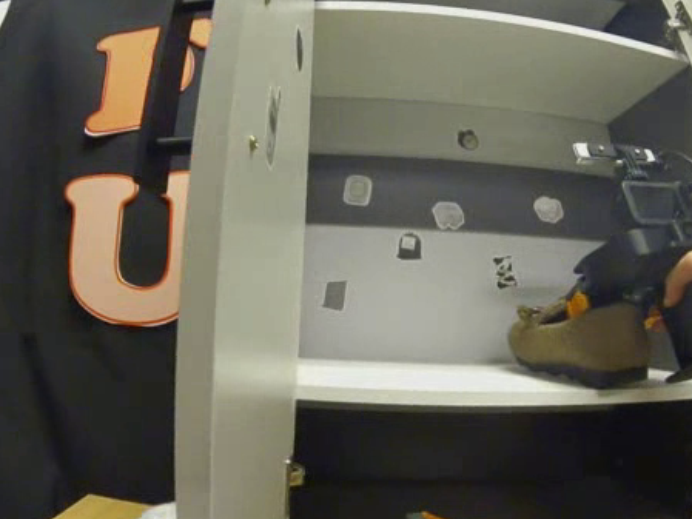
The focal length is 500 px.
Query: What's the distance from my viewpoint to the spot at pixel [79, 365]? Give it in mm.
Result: I'd estimate 951 mm.
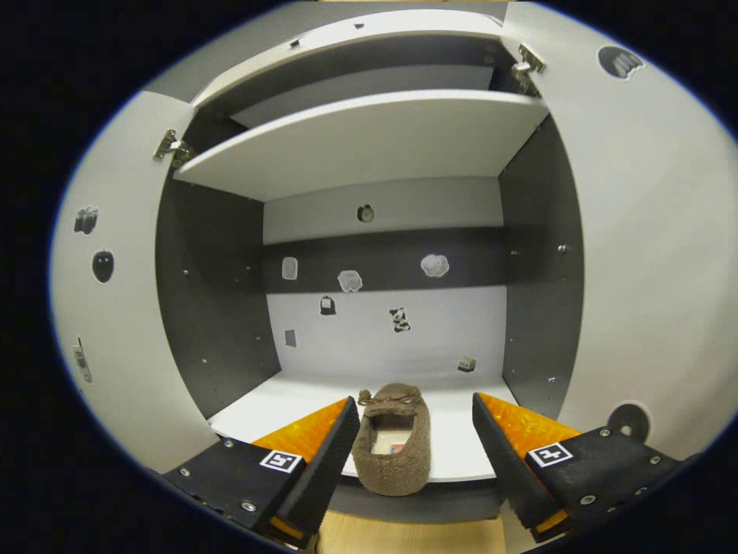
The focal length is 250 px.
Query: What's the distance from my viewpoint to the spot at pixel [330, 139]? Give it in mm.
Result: I'd estimate 257 mm.
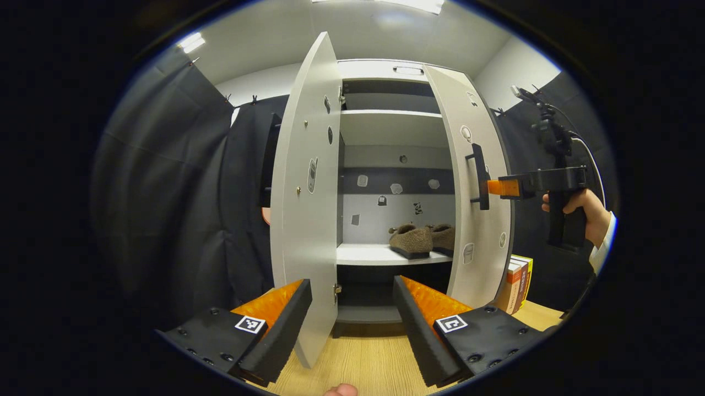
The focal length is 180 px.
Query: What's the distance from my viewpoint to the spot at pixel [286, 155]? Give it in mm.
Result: I'd estimate 185 mm.
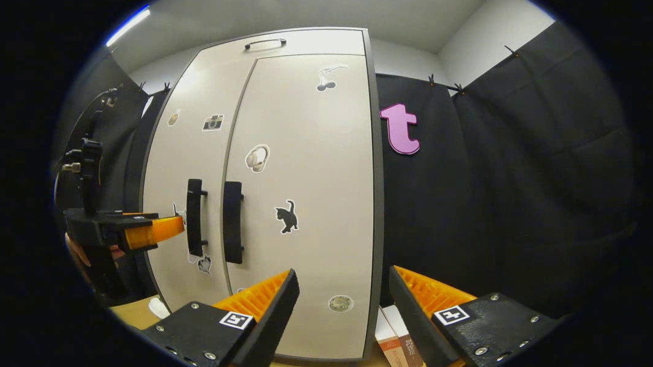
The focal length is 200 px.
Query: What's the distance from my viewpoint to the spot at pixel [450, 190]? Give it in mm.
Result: I'd estimate 717 mm.
